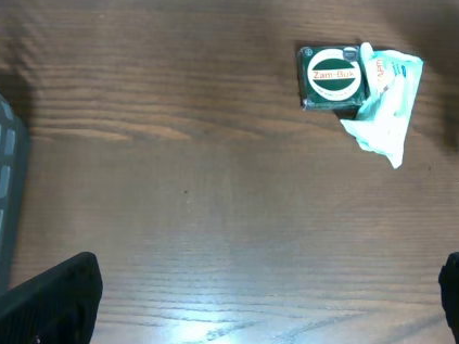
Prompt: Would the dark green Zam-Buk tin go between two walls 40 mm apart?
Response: No

